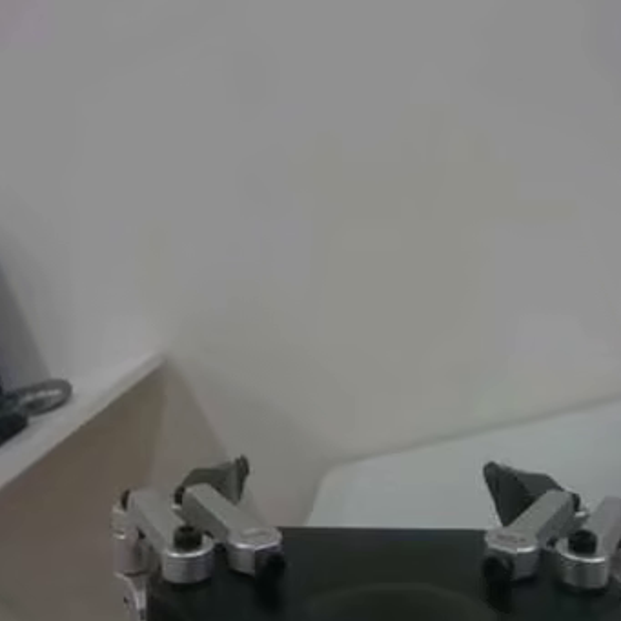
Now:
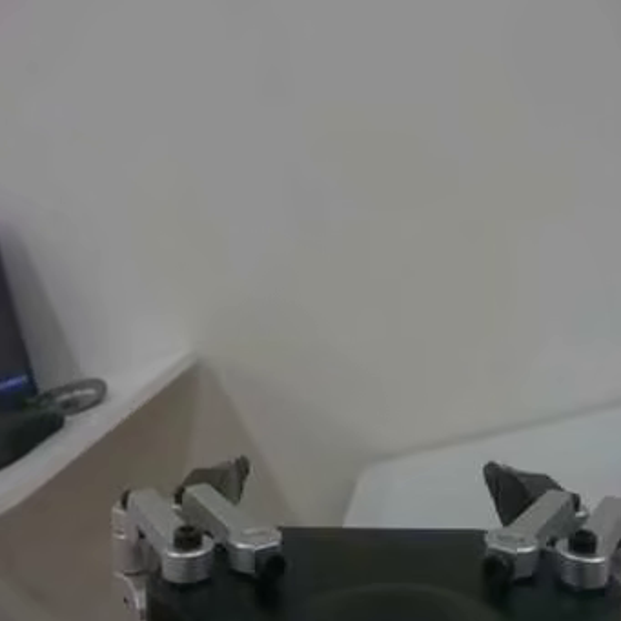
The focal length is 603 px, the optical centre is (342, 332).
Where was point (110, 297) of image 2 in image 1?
[77, 298]
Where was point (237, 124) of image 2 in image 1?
[206, 129]
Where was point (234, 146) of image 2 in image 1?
[202, 151]
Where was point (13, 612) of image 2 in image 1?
out of view
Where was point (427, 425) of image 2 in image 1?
[390, 428]
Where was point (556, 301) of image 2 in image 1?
[515, 309]
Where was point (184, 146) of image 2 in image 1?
[153, 150]
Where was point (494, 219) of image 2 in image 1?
[456, 228]
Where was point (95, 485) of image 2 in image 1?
[60, 485]
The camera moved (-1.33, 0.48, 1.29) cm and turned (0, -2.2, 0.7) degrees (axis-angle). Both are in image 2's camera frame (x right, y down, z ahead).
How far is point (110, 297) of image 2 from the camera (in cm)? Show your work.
Match in image 1: (77, 298)
Lens distortion: small
Corrected for the turn = (77, 298) rotated by (0, 2.2, -0.7) degrees = (104, 302)
Parallax in x = 104 - 110 = -6 px, too small to triangulate
Depth by eye ≈ 76.7 cm
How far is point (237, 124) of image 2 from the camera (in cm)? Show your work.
Match in image 1: (206, 129)
Lens distortion: small
Corrected for the turn = (206, 129) rotated by (0, 2.2, -0.7) degrees = (228, 132)
Parallax in x = 228 - 237 = -9 px, too small to triangulate
Depth by eye ≈ 68.0 cm
